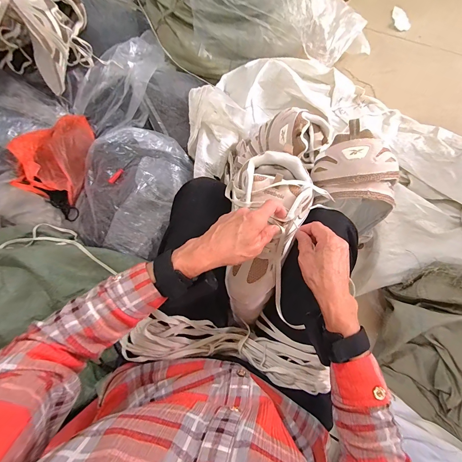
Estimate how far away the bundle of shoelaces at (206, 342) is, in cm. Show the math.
Edge pixels: (120, 340), (329, 379)
Actual span ≈ 34.1 cm
Span in pixels = √((329 - 120)² + (379 - 340)²) = 213 px
Focal length ≈ 260 px
Depth = focal length × actual span / span in pixels = 260 × 34.1 / 213 = 41.6 cm
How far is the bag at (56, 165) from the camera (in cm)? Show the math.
Edge pixels: (69, 114), (70, 205)
Actual span ≈ 26.5 cm
Span in pixels = √((70 - 69)² + (205 - 114)²) = 91 px
Depth = focal length × actual span / span in pixels = 260 × 26.5 / 91 = 75.7 cm
